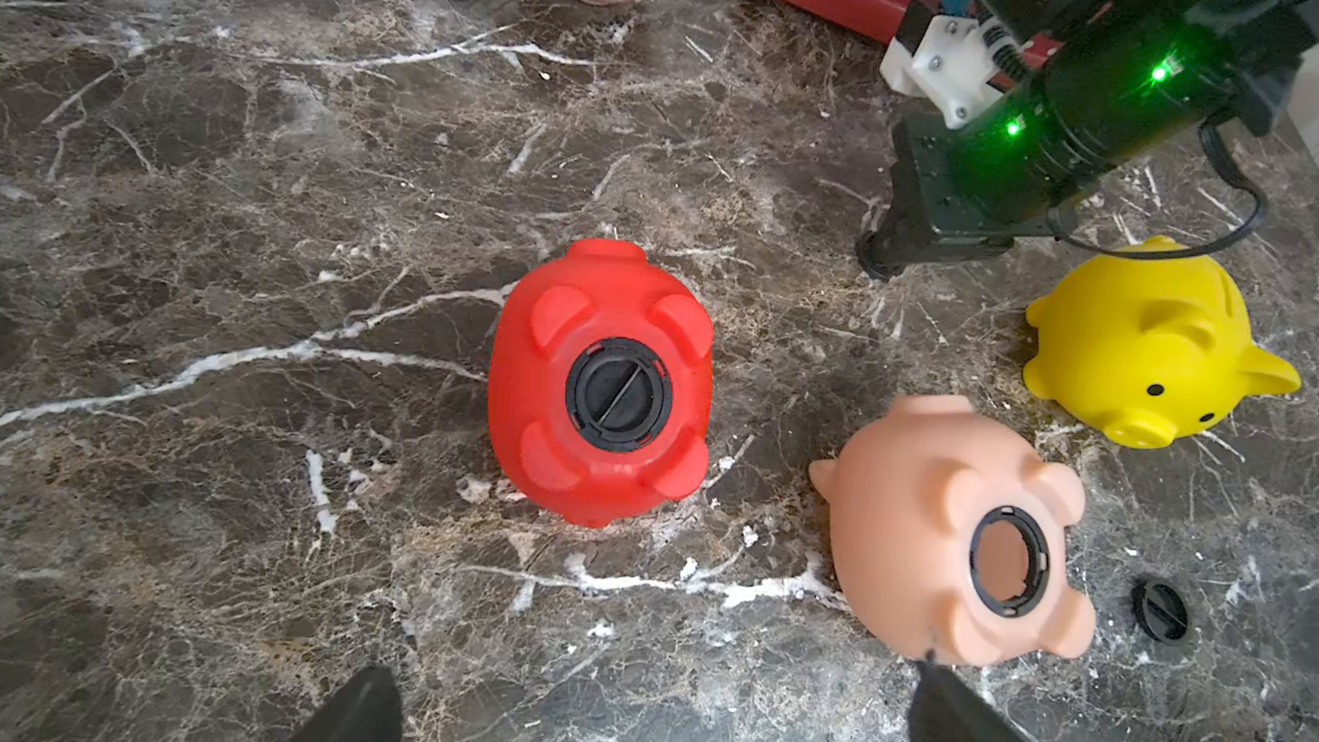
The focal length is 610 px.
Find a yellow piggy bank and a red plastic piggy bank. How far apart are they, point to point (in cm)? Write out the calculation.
Yellow piggy bank: at (1151, 364), depth ~ 33.8 cm
Red plastic piggy bank: at (598, 386), depth ~ 24.7 cm
Offset across the image ~ 30.1 cm
Depth offset = 33.8 - 24.7 = 9.1 cm
Straight-line distance = sqrt(offset across the image**2 + depth offset**2) = sqrt(30.1**2 + 9.1**2) = 31.4 cm
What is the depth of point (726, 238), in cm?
39.8
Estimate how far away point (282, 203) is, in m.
0.334
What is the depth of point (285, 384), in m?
0.305
